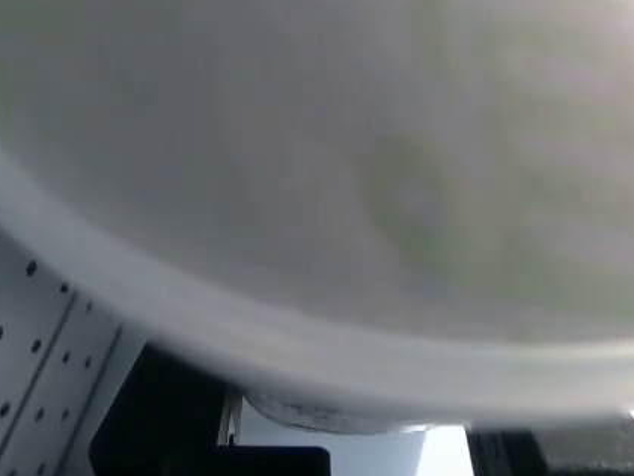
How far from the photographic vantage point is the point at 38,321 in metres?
0.188

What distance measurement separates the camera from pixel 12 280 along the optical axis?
16.9cm

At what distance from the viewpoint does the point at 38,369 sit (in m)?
0.196

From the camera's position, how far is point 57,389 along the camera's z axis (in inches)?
8.38

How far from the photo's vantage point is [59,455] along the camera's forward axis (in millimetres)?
228
